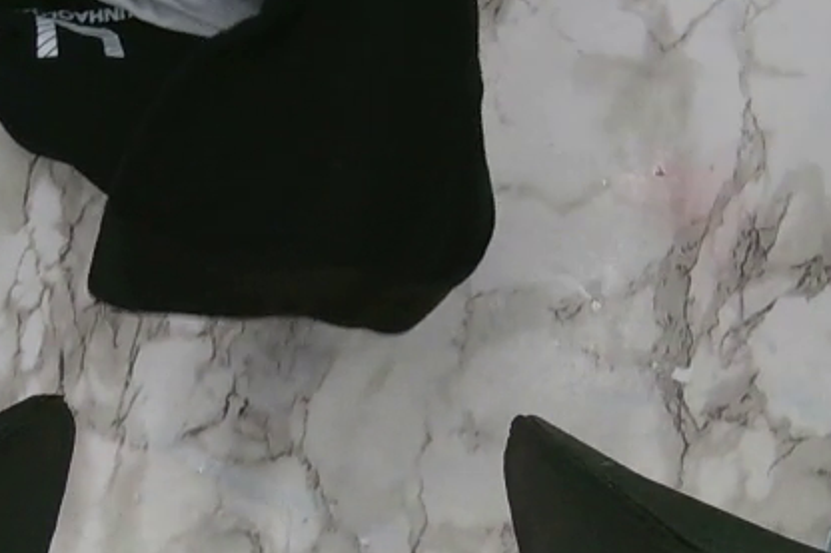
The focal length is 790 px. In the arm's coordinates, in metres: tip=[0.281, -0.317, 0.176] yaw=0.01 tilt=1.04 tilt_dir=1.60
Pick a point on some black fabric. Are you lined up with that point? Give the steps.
Black fabric: pixel (300, 174)
Spot straight below the gripper: (300, 452)
Error right in the image ≈ 0.006 m
Error up in the image ≈ 0.064 m
Image right, in the arm's axes = (cos(yaw), sin(yaw)) = (cos(0.01), sin(0.01)) = (1.000, 0.010)
Image up, in the arm's axes = (-sin(yaw), cos(yaw)) = (-0.010, 1.000)
Move = error right × image right + error up × image up = 0.006 × (1.000, 0.010) + 0.064 × (-0.010, 1.000) = (0.005, 0.064) m
Target = tip + move = (0.281, -0.317) + (0.005, 0.064) = (0.286, -0.253) m
Distance to move = √(0.005² + 0.064²) = 0.064 m
Lined up (within 0.02 m)? 0.064 ≥ 0.02, so no
